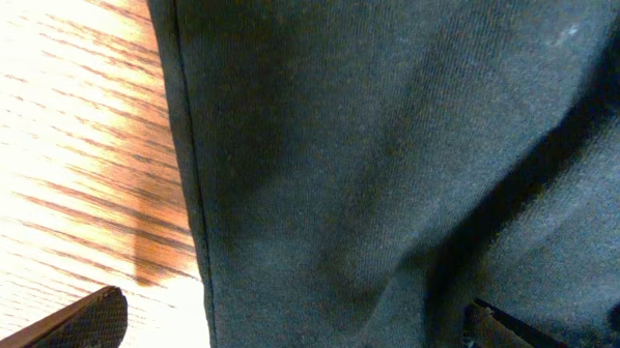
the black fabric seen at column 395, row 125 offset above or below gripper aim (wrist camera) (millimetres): up by 49
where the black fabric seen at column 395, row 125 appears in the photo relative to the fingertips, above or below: above
